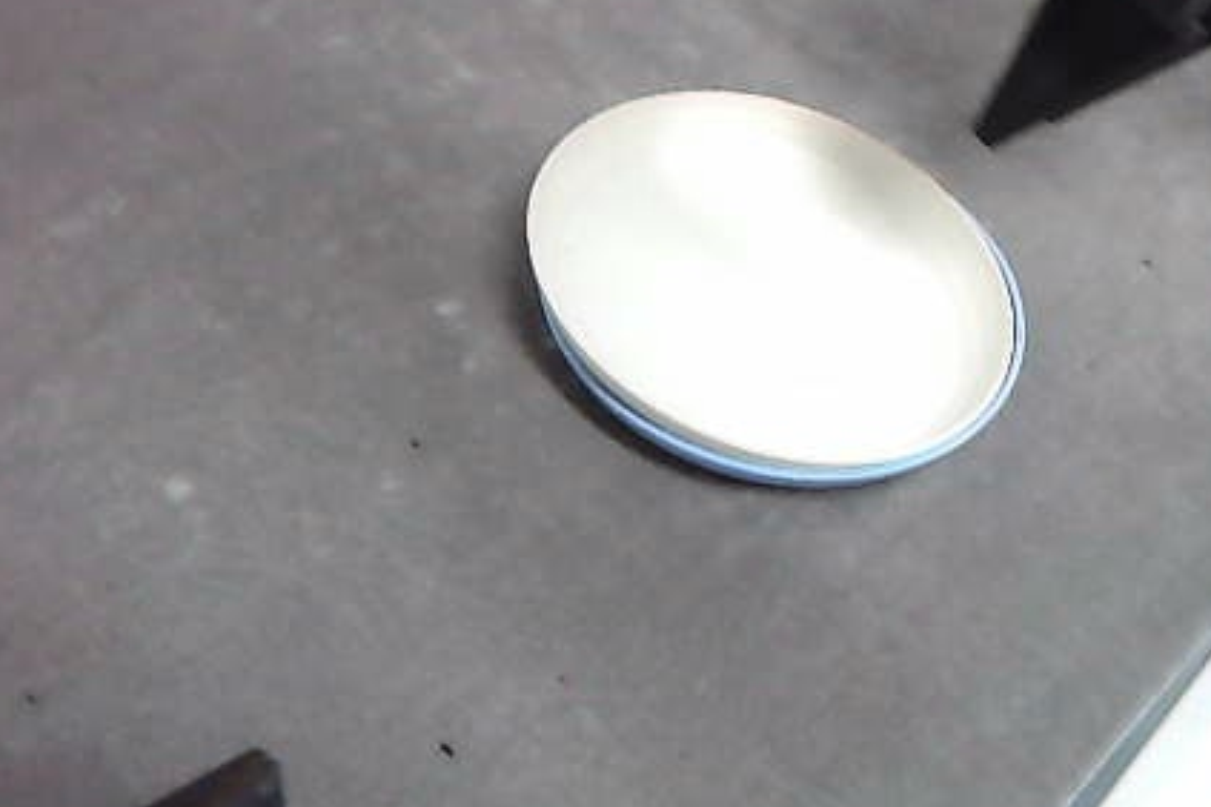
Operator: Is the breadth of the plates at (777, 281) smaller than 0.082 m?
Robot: no
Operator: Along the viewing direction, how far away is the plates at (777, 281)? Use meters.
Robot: roughly 0.552 m
